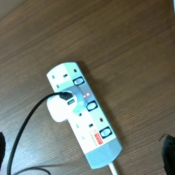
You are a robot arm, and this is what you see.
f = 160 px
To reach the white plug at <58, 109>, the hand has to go left.
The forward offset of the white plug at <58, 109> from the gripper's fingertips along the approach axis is 170 millimetres.
